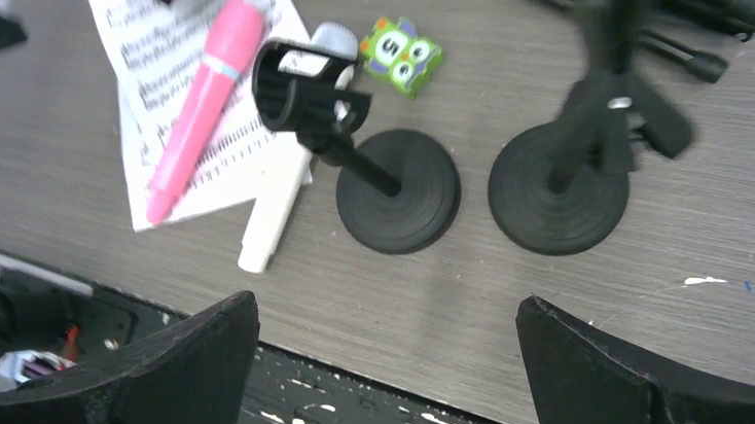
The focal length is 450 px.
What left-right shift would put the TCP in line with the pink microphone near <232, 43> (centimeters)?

left by 15.0 cm

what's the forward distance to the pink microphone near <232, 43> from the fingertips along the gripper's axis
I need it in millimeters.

338 mm

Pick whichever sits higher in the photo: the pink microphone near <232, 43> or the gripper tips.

the pink microphone near <232, 43>

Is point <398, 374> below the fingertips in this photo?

yes

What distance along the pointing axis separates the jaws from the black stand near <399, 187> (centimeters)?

20.2 cm

